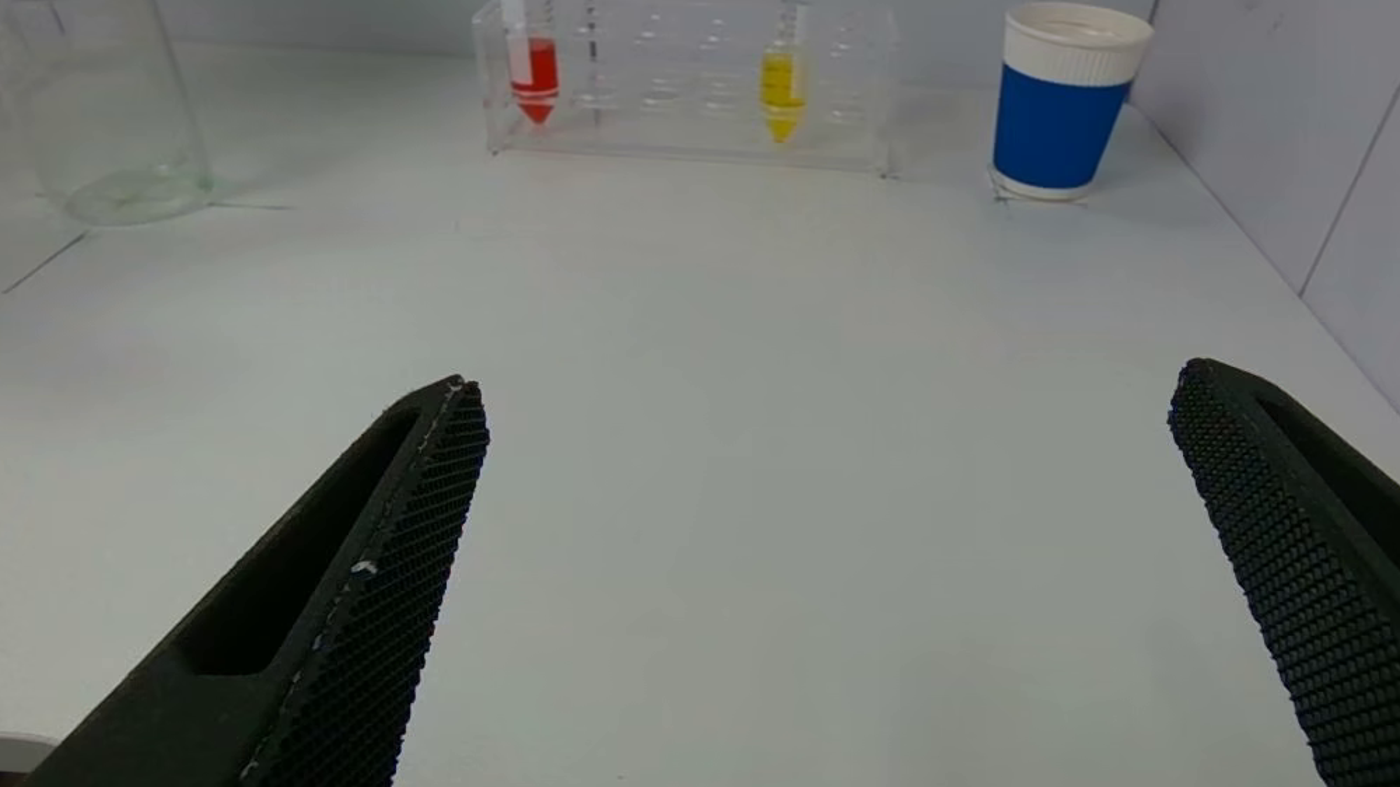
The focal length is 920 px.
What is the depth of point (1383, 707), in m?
0.082
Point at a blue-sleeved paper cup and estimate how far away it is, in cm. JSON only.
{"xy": [1071, 53], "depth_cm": 45.9}
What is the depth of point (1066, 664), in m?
0.260
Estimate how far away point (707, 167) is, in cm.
52.5
